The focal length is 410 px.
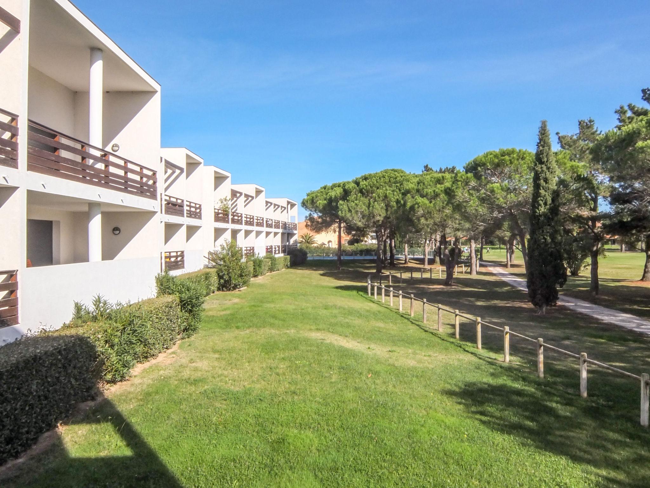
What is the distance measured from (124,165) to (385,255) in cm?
3675

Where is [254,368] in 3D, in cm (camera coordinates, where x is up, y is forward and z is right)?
(-243, 807, -139)

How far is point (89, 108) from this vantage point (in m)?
10.1

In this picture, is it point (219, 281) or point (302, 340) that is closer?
point (302, 340)

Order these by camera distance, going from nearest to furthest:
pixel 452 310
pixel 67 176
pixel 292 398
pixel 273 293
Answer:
1. pixel 292 398
2. pixel 67 176
3. pixel 452 310
4. pixel 273 293

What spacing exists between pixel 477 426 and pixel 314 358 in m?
3.87

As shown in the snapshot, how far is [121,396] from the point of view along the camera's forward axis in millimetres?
6355

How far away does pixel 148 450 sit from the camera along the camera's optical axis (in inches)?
187

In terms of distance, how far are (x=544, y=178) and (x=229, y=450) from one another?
604 inches

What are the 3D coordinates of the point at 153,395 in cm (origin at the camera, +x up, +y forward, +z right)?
(-237, 646, -270)

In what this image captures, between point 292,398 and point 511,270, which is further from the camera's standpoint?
point 511,270

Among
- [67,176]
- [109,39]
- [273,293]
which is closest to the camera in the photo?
[67,176]

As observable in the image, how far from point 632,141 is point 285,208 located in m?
38.6

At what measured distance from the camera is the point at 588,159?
20.1 m

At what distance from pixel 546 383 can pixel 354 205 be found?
26099 mm

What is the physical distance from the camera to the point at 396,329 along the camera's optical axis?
13055mm

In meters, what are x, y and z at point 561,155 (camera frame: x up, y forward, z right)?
(3.87, 17.94, 10.34)

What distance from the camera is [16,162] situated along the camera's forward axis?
6473 millimetres

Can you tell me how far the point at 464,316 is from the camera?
475 inches

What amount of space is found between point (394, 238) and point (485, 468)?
36.0m

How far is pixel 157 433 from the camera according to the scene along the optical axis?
5160 mm

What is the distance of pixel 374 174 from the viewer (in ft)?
125

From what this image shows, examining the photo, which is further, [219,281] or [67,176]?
[219,281]
